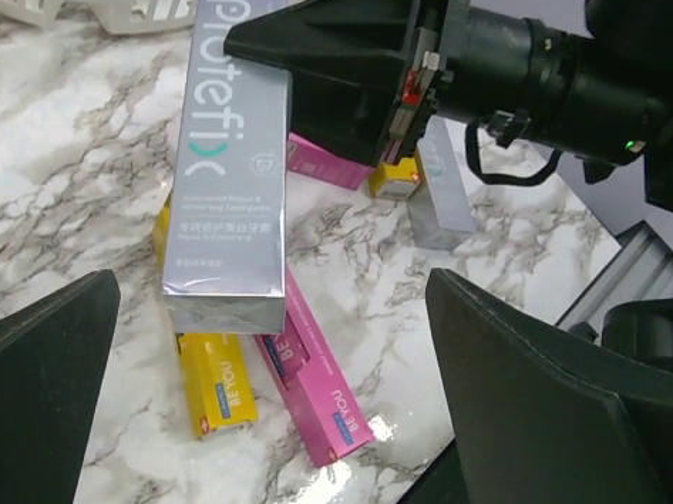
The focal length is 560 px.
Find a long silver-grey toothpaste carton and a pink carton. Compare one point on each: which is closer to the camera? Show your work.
Long silver-grey toothpaste carton: at (224, 272), depth: about 19.3 cm
Pink carton: at (327, 417), depth: about 37.3 cm
Depths: 19.3 < 37.3
Closer: long silver-grey toothpaste carton
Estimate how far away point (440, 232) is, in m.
0.51
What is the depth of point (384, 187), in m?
0.52
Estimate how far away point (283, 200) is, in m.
0.21
